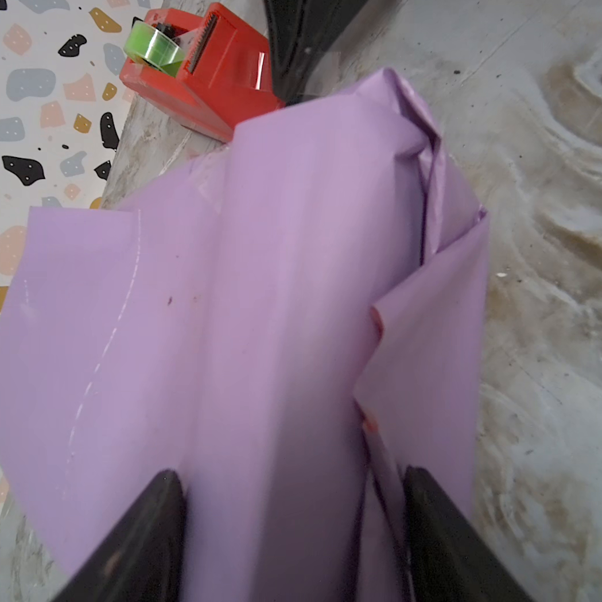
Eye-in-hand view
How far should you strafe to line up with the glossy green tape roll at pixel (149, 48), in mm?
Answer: 96 to the left
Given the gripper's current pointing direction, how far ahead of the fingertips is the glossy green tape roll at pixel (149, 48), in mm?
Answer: 237
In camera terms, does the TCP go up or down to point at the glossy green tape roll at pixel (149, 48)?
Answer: up
